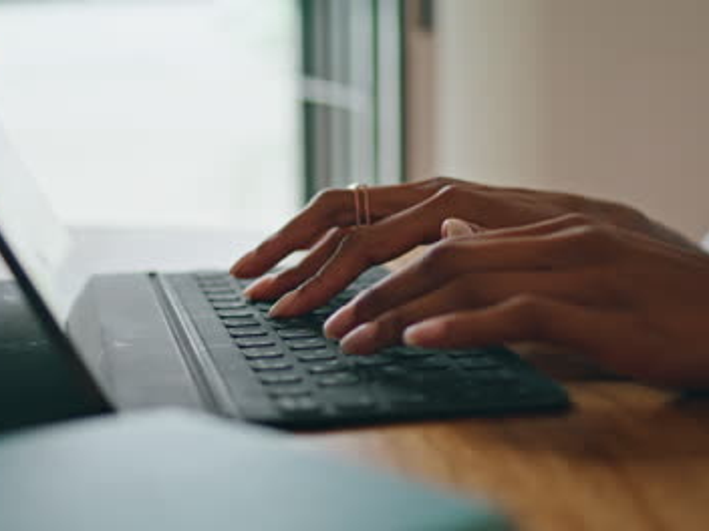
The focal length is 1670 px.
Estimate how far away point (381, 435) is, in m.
0.532
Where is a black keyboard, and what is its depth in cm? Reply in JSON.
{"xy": [335, 377], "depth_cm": 57.2}
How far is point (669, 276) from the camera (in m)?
0.599
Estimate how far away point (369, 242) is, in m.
0.691
